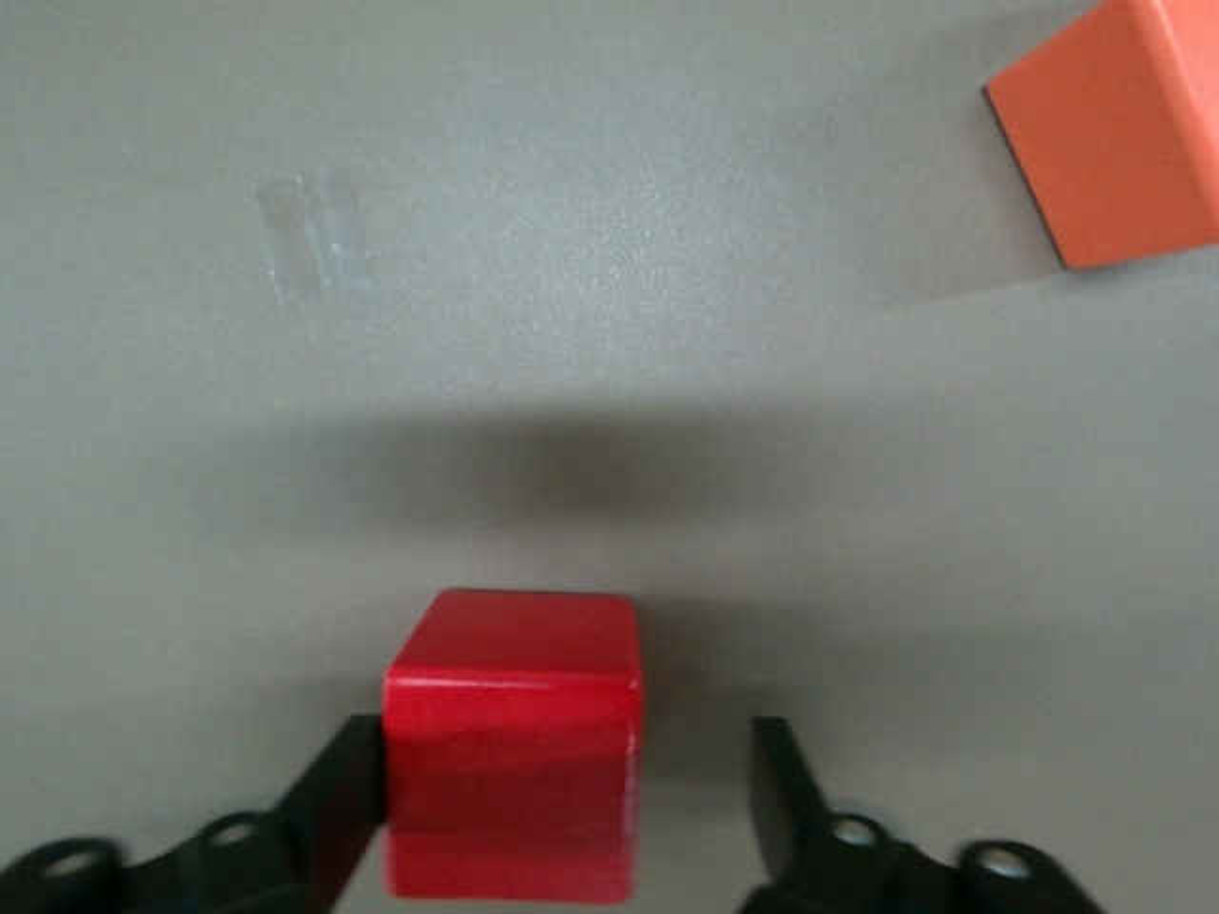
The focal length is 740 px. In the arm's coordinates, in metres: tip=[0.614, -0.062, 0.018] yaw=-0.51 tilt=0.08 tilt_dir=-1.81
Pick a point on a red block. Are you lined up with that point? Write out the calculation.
Red block: pixel (511, 774)
Spot straight below the gripper: (569, 744)
Offset right in the image ≈ -0.010 m
Offset up in the image ≈ 0.006 m, ignoring height (the point only appears below the landing spot because of the viewpoint)
Image right, in the arm's axes = (cos(yaw), sin(yaw)) = (cos(-0.51), sin(-0.51)) = (0.873, -0.488)
Image up, in the arm's axes = (-sin(yaw), cos(yaw)) = (0.488, 0.873)
Move = offset right * image right + offset up * image up = -0.010 * (0.873, -0.488) + 0.006 * (0.488, 0.873) = (-0.006, 0.010) m
Target = tip + move = (0.614, -0.062) + (-0.006, 0.010) = (0.608, -0.052) m
Length of the move = sqrt((-0.006)^2 + 0.010^2) = 0.012 m
Lined up (within 0.02 m)? 0.012 < 0.02, so yes
